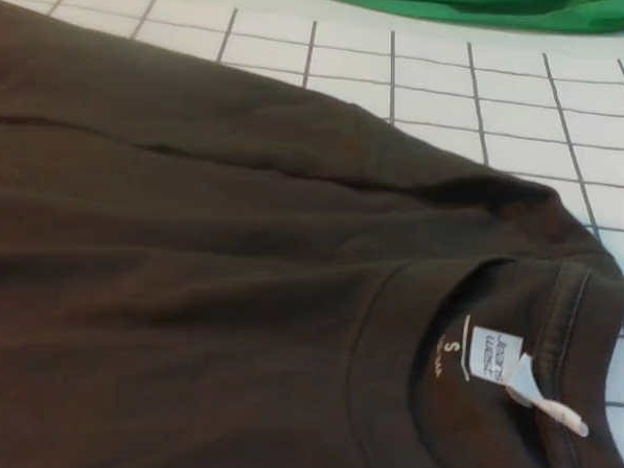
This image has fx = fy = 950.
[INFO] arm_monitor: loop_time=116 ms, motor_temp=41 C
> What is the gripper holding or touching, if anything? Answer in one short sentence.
No gripper can be seen in the photo, so I can't tell whether it is holding or touching anything.
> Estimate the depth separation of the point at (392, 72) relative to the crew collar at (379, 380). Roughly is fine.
By about 20 centimetres.
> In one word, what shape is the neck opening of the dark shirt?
Round
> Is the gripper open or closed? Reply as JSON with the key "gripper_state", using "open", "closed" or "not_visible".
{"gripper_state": "not_visible"}
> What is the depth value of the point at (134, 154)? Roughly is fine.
I'd say 43 centimetres.
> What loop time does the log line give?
116 ms
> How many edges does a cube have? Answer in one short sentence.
A cube has 12 edges.
